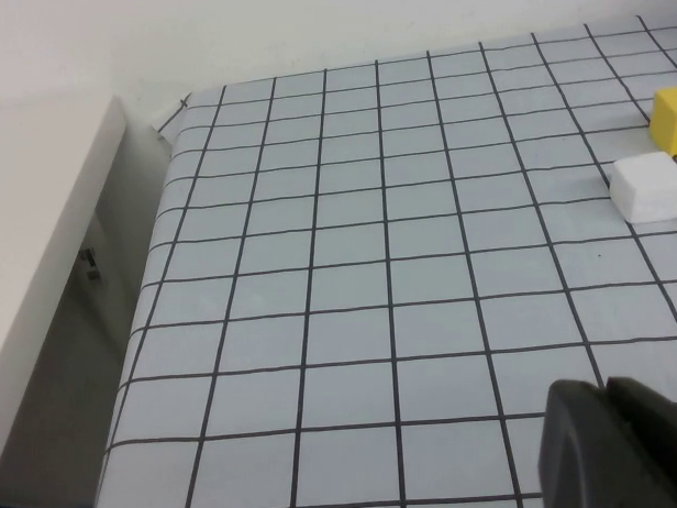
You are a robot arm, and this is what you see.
1. Less than 15 cm from the camera: is that where the white cube is?
No.
2. The gridded desk at (350, 264) is less than 60 cm from camera, true?
Yes.
